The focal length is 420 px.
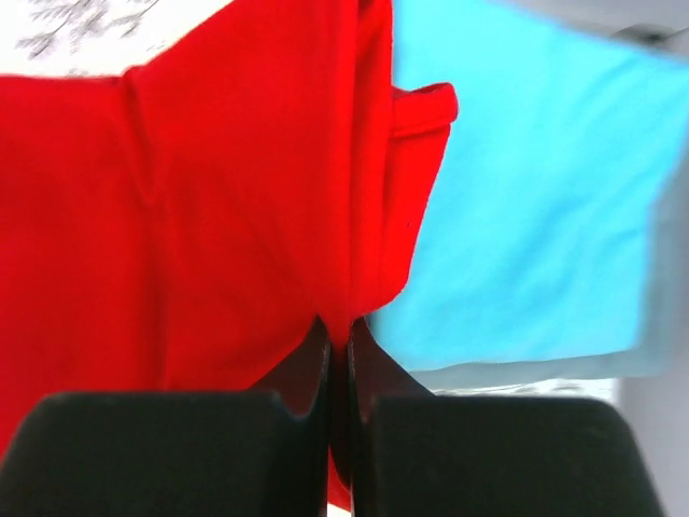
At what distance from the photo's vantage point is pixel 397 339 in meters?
0.219

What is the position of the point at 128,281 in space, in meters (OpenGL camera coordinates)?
(-0.093, -0.008, -0.181)

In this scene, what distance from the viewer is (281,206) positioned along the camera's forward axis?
0.520 ft

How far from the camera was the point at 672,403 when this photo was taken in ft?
1.149

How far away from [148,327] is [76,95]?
10.6 centimetres

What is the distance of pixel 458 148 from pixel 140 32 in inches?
6.74

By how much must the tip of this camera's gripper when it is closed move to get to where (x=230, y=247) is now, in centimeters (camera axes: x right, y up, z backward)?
(-4.5, 2.6, -2.3)

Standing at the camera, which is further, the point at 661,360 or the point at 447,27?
the point at 661,360

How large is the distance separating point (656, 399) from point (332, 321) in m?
0.372

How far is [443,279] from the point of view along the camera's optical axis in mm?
222

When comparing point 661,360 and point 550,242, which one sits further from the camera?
point 661,360

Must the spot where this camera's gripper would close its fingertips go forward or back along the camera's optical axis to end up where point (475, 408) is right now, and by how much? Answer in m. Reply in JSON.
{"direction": "back", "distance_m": 0.116}

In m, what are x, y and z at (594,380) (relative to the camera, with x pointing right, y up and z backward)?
(0.206, -0.097, -0.346)

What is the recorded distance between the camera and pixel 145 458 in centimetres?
3.1

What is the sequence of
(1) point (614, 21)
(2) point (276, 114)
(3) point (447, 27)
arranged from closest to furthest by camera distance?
1. (2) point (276, 114)
2. (3) point (447, 27)
3. (1) point (614, 21)

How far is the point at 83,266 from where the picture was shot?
0.595ft

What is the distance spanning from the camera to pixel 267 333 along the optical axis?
16.5 centimetres

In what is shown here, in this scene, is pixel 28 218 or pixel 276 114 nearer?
pixel 276 114

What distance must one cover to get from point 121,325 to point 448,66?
19.7cm

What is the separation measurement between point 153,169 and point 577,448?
186 millimetres

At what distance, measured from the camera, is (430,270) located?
219mm

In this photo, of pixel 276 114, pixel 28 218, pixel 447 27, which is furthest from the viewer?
pixel 447 27

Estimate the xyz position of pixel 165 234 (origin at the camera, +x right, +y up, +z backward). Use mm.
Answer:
(-77, 12, -181)

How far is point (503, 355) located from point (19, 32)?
29.9 cm

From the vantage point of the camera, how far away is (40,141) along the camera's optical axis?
18.1cm

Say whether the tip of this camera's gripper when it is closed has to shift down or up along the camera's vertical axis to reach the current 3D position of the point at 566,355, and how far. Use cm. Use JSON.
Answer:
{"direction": "down", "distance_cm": 4.1}

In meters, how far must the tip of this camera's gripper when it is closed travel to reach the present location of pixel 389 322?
0.071
